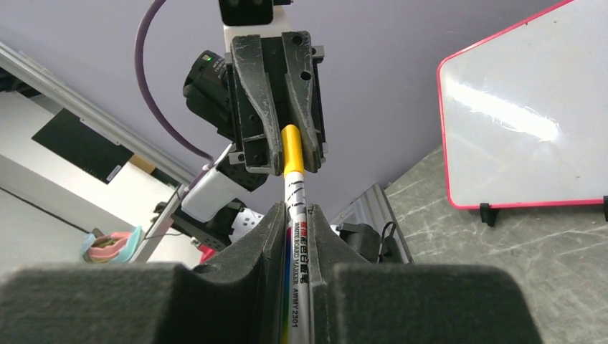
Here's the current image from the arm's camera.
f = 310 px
1. Estimate the real-world distance between the point at (5, 112) and the point at (19, 172). Report lengths in feet.
about 2.2 feet
2. Any idea how far the point at (490, 137) is from the point at (445, 80)? Report lengths in feet.
about 0.5 feet
3. Using depth, how far is the point at (117, 209) from the point at (130, 257)? Report lengths in feet.
about 2.4 feet
4. whether the point at (19, 172) is farther from the viewer than the point at (43, 115)
Reply YES or NO.
NO
5. please estimate depth for the point at (130, 257)
Report lengths in feet.
about 8.6 feet
6. Range to the point at (5, 112)? Report lengths in feet.
about 9.7 feet
